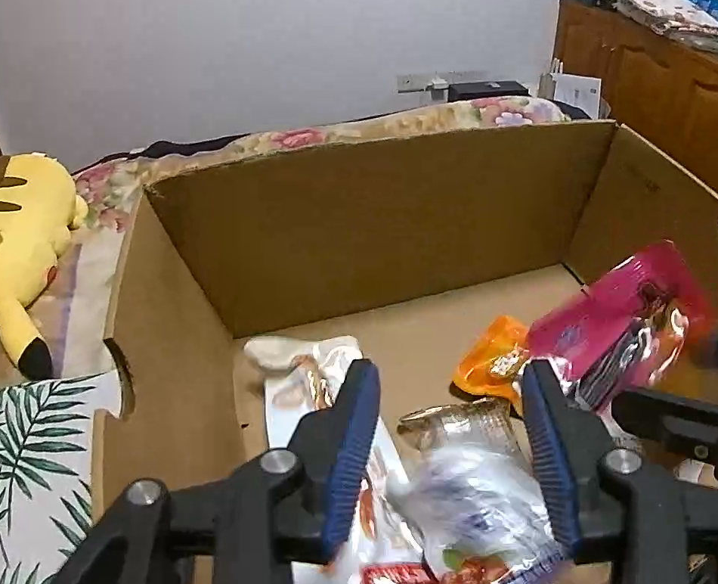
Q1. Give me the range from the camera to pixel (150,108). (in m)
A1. Approximately 1.647 m.

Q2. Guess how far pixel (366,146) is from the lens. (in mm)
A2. Approximately 244 mm.

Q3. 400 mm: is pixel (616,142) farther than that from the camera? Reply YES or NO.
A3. NO.

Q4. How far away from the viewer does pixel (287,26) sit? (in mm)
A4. Approximately 1573 mm.

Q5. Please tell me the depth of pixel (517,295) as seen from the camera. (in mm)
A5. Approximately 325 mm.

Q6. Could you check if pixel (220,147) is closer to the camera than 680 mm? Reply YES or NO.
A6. NO.

